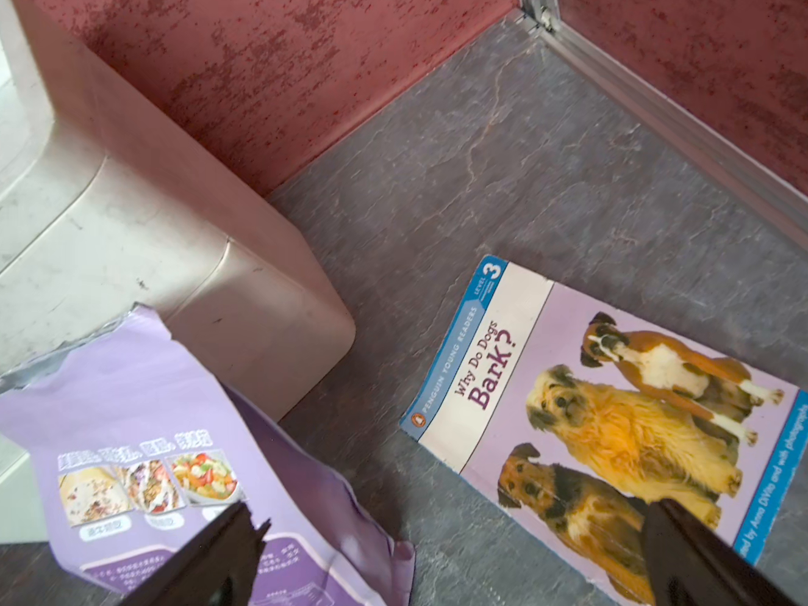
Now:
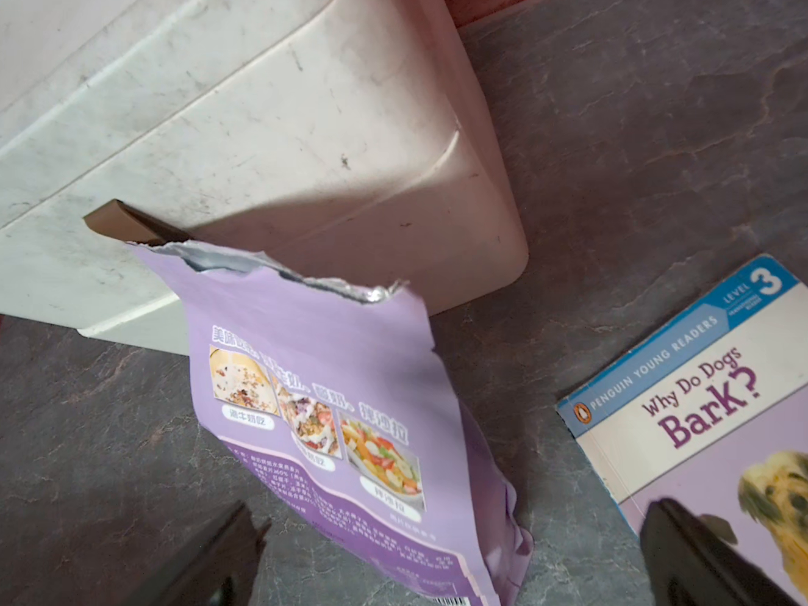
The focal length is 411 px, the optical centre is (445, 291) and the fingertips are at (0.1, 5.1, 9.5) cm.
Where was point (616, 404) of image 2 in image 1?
[439, 401]
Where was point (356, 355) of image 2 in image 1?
[157, 387]
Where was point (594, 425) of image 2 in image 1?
[429, 424]
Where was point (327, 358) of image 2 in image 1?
[143, 409]
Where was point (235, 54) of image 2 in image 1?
[28, 231]
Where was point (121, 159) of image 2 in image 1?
out of view
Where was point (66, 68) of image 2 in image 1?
out of view
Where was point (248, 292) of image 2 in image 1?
[66, 385]
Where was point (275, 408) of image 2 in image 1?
[127, 503]
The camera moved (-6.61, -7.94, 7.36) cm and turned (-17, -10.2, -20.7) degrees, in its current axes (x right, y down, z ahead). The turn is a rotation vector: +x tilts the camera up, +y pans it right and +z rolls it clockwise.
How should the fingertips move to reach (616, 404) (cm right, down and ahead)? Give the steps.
Same point in image 1: (439, 401)
Lens distortion: small
Corrected for the turn = (439, 401) rotated by (17, 10.2, 20.7) degrees = (495, 283)
Shift in x = 495 - 616 = -121 px
Pixels from centre = 495 - 445 = 50 px
Depth = (focal length * move right - pixels from centre * move ahead) / shift = (411 * (-6.61) - 50 * 7.36) / (-121) = (-2716.71 - 368) / (-121) = -3084.71 / (-121) = 25.5 cm
Right of the camera ~ 10.6 cm
Down from the camera ~ 6.5 cm
Offset = (right, down, depth) - fingertips = (10.6, 6.5, 25.5) - (0.1, 5.1, 9.5) = (10.5, 1.4, 16.0) cm
Between the fingers? no
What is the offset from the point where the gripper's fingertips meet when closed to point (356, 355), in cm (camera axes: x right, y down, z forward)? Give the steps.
Same point in image 1: (157, 387)
Lens distortion: small
Corrected for the turn = (157, 387) rotated by (17, 10.2, 20.7) degrees = (259, 177)
Shift in y = 177 - 355 = -178 px
Pixels from centre = 177 - 291 = -114 px
Depth = (focal length * move down - pixels from centre * move ahead) / shift = (411 * (-7.94) - (-114) * 7.36) / (-178) = (-3263.34 - (-839.04)) / (-178) = -2424.3 / (-178) = 13.6 cm
Right of the camera = (x - centre x) * depth / focal length = (356 - 445) * 13.6 / 411 = -2.9 cm
Down from the camera = (y - centre y) * depth / focal length = (355 - 291) * 13.6 / 411 = 2.1 cm
Offset = (right, down, depth) - fingertips = (-2.9, 2.1, 13.6) - (0.1, 5.1, 9.5) = (-3.0, -3.0, 4.1) cm
Between the fingers? no
